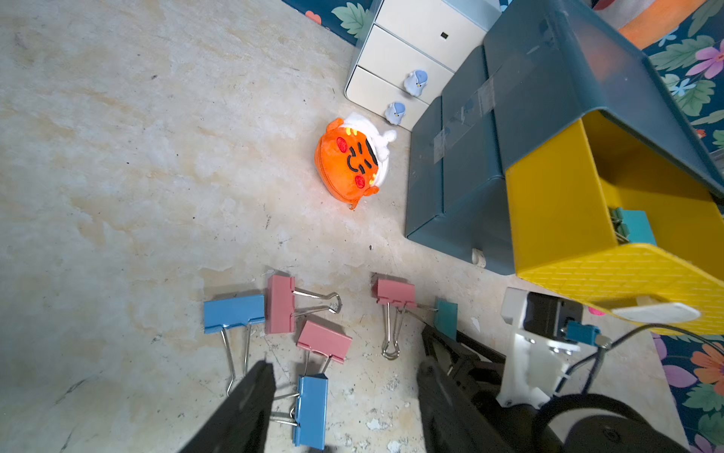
Comparing the pink clip at pixel (320, 340) with the drawer at pixel (388, 57), the object farther away from the gripper's fingertips is the drawer.
The horizontal direction the blue binder clip at pixel (227, 313) must move in the image to reach the drawer at pixel (388, 57) is right.
Along the camera's depth axis, the drawer at pixel (388, 57) relative to the blue binder clip at pixel (227, 313) is farther.
Sliding the drawer at pixel (388, 57) over to the blue binder clip at pixel (227, 313) would move it in the image in this vertical direction: down.
